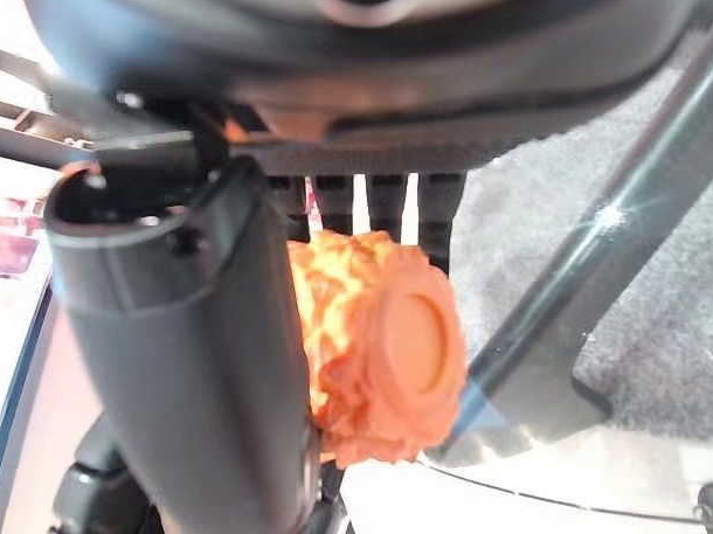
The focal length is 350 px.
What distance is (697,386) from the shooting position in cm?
36.2

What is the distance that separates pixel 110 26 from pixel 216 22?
1.2cm

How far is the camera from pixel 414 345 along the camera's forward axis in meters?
0.101

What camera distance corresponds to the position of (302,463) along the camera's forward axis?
66mm

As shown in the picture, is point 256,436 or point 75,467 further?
point 75,467

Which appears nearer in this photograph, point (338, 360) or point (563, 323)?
point (338, 360)

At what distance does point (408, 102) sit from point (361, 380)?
0.064 m

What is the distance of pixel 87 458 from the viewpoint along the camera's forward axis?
11.0 centimetres

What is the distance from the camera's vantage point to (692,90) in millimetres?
212

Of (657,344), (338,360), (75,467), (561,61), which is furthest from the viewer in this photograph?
(657,344)

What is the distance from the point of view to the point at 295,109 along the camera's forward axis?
0.048m

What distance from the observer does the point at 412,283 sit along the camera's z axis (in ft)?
0.341

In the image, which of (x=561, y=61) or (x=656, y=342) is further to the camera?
(x=656, y=342)

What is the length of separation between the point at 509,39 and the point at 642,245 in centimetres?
25.7

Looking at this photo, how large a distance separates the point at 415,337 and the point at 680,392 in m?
0.448

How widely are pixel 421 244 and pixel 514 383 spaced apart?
0.223 m

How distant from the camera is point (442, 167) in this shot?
2.84 inches

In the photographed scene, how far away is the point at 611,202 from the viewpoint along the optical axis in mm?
239

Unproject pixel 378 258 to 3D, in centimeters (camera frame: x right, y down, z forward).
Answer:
(0.6, -0.2, 10.0)

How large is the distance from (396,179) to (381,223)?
1.8cm

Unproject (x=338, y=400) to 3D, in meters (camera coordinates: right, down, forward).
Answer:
(-0.004, 0.032, 0.084)

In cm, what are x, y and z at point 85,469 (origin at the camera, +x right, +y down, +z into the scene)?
(-8.8, 6.6, 11.0)

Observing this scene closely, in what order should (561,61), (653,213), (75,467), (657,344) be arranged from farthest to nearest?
(657,344) > (653,213) > (75,467) > (561,61)
